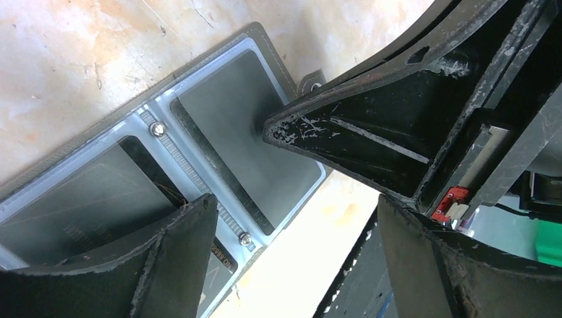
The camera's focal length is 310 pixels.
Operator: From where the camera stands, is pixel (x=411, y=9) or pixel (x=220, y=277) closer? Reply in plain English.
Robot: Depth-wise, of pixel (x=411, y=9) and pixel (x=220, y=277), the nearer is pixel (x=220, y=277).
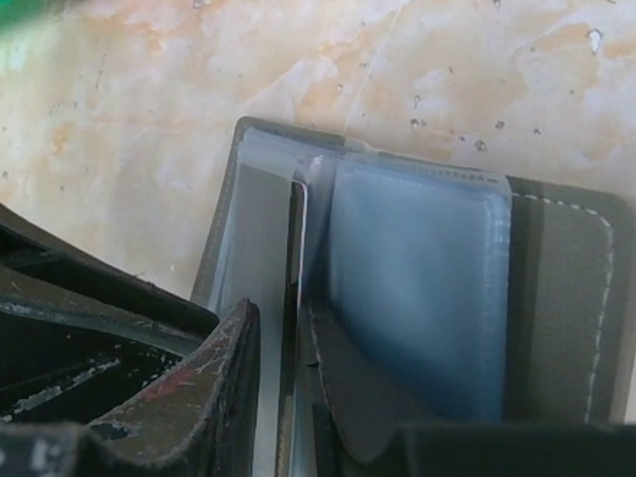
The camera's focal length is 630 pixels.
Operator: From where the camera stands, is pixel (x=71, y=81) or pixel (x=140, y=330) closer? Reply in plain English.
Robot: Depth-wise, of pixel (x=71, y=81) and pixel (x=140, y=330), the nearer is pixel (x=140, y=330).
